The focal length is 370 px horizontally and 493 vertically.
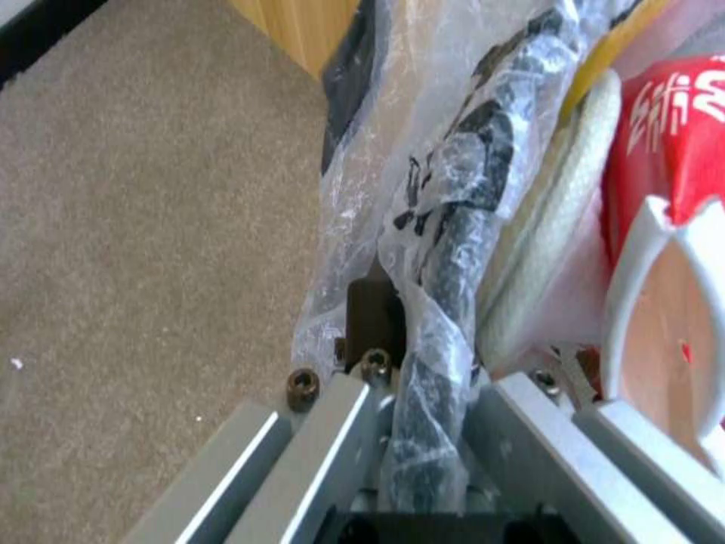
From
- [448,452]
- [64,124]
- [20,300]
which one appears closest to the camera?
[448,452]

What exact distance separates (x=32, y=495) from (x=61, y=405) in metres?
0.063

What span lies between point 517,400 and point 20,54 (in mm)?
756

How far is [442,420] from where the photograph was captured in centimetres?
8.8

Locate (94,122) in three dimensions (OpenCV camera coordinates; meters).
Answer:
(-0.369, -0.160, 0.508)

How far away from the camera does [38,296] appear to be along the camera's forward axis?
41.8cm

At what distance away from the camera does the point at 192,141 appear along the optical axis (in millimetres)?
492

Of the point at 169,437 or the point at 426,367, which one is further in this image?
the point at 169,437

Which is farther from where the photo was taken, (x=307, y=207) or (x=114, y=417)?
(x=307, y=207)

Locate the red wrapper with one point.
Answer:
(672, 143)

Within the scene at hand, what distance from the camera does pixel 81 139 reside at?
0.498 metres

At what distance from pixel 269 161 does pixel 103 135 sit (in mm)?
235

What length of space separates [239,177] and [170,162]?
95 millimetres

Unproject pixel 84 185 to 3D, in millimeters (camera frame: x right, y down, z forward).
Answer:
(-353, -87, 470)

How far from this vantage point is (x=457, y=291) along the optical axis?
3.57 inches

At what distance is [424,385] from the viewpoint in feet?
0.291

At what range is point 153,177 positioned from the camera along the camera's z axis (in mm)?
472

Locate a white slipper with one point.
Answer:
(559,220)

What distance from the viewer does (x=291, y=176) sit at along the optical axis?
18.52 inches
